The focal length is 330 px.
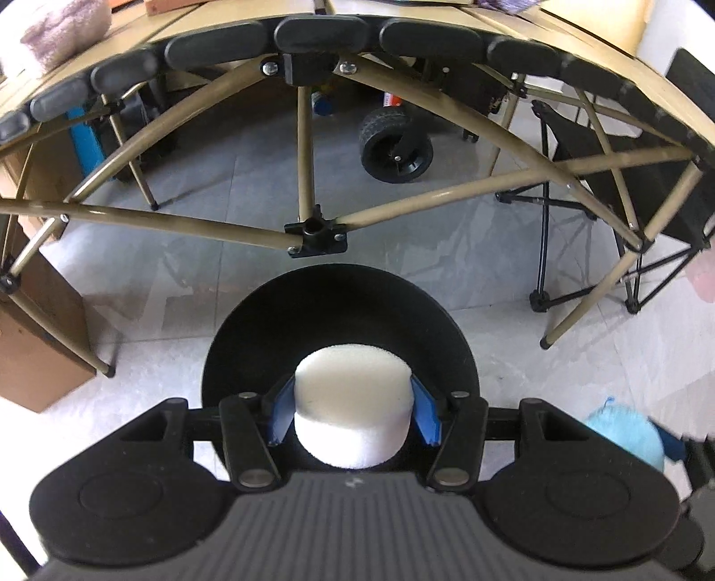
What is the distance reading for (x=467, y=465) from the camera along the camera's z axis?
6.2 centimetres

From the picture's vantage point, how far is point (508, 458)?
1.519 ft

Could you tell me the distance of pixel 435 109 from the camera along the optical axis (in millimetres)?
164

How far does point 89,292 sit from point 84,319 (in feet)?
0.25

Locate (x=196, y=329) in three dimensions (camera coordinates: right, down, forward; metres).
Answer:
(-0.290, 0.056, 0.557)

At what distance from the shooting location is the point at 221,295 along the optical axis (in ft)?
1.95

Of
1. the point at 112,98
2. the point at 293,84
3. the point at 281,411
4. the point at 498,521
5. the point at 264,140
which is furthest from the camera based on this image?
the point at 264,140

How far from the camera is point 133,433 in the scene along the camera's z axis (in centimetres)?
6.9

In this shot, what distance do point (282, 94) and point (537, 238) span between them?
0.96 meters

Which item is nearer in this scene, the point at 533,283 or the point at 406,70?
the point at 406,70

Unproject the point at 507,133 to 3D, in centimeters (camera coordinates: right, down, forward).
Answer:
(9.9, -10.7, 18.2)

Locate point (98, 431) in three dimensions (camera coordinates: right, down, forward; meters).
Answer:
(-0.467, 0.242, 0.436)

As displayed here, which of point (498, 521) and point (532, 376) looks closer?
point (498, 521)

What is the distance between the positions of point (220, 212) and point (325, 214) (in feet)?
0.80

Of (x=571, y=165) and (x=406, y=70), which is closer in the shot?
(x=571, y=165)

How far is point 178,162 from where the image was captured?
809mm

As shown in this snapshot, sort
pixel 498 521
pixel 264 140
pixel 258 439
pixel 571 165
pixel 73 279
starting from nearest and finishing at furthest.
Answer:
pixel 498 521 < pixel 258 439 < pixel 571 165 < pixel 73 279 < pixel 264 140

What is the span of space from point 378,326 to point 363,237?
35.3 cm

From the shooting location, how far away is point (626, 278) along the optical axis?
49.5 centimetres

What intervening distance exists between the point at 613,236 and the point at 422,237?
627 millimetres

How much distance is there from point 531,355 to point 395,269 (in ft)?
1.02

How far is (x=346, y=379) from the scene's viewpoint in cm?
12.6

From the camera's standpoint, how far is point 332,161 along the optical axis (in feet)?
2.65
